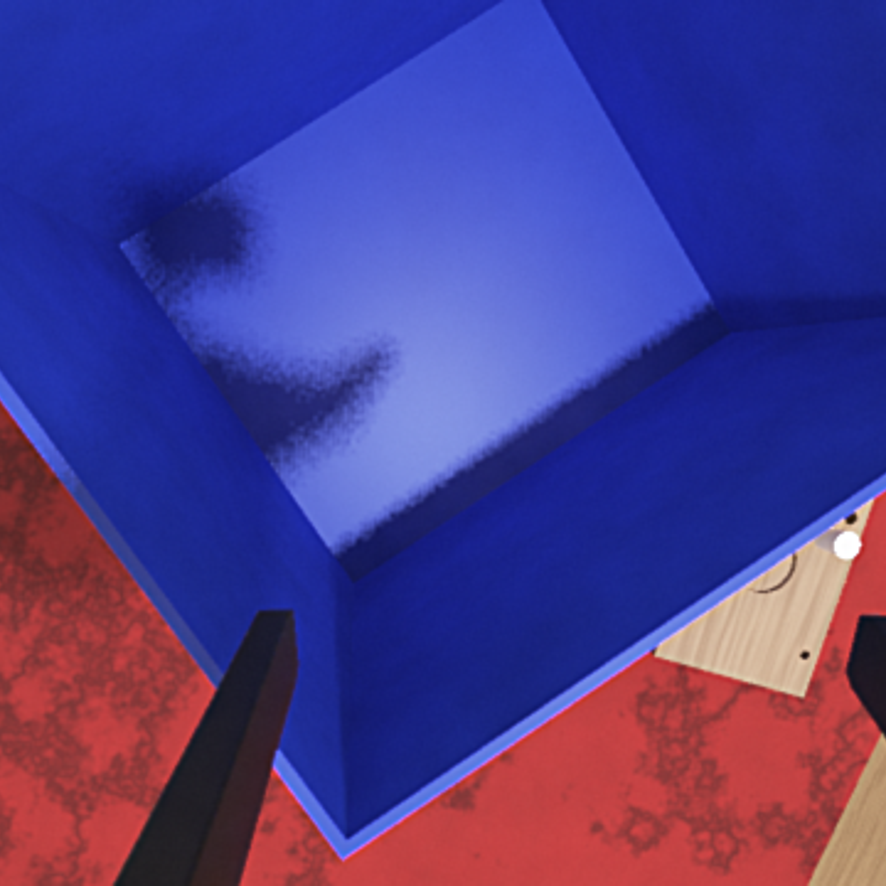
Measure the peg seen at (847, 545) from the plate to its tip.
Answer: Around 22 millimetres.
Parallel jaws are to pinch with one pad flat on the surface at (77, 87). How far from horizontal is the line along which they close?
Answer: Around 0 degrees.
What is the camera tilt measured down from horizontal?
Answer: Around 82 degrees.
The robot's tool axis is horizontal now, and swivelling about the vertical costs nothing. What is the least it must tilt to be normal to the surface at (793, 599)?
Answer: Around 89 degrees.
